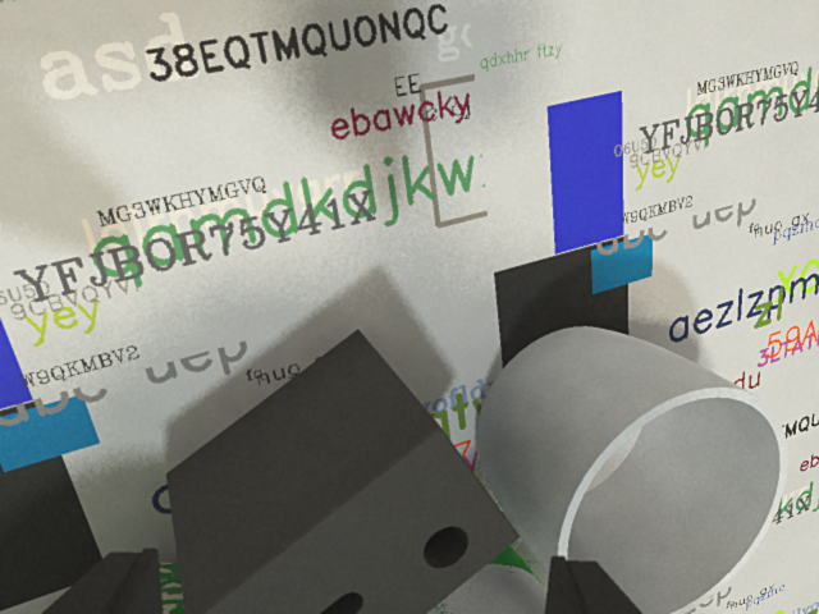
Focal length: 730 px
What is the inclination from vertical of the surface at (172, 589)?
0 degrees
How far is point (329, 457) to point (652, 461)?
12.4 cm
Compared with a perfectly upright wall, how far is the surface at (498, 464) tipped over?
6 degrees
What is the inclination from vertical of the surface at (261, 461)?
0 degrees
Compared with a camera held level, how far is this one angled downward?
60 degrees
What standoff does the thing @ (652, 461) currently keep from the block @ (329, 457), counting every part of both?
1.1 cm
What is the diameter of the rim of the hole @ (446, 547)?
1.1 cm
